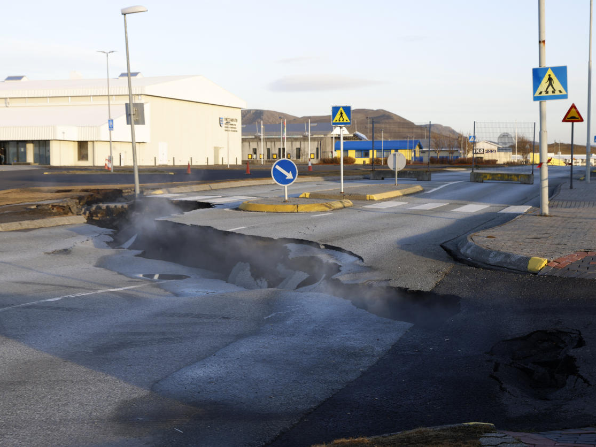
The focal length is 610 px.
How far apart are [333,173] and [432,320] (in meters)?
33.6

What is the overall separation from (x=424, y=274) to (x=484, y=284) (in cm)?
92

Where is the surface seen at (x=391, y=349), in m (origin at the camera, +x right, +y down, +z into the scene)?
(0.82, 1.11, 5.33)

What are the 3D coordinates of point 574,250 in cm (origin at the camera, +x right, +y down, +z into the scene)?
(400, 39, 878)

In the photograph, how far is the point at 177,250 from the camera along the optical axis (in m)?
11.8

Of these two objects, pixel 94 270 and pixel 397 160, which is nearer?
pixel 94 270

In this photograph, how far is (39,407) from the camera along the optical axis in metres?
4.14

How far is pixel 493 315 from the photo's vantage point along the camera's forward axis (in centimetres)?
617

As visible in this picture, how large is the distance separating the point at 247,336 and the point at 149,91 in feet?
226

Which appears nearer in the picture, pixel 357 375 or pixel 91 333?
pixel 357 375

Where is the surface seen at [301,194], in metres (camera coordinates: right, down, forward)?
(0.10, -0.93, 19.80)

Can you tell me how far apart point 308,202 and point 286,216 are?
91.1 inches

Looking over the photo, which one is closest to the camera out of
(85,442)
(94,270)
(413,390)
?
(85,442)

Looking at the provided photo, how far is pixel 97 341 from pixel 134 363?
794 millimetres

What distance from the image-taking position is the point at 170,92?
7439 centimetres

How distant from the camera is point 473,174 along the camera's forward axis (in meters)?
32.0

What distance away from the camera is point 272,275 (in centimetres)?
929

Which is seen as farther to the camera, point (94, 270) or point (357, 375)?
point (94, 270)

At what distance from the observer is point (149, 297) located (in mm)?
7559

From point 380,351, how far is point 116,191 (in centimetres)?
1828

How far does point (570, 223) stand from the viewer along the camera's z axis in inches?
476

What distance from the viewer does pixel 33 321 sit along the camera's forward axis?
6.33 metres

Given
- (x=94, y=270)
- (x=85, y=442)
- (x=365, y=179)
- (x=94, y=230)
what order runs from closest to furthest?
(x=85, y=442) < (x=94, y=270) < (x=94, y=230) < (x=365, y=179)
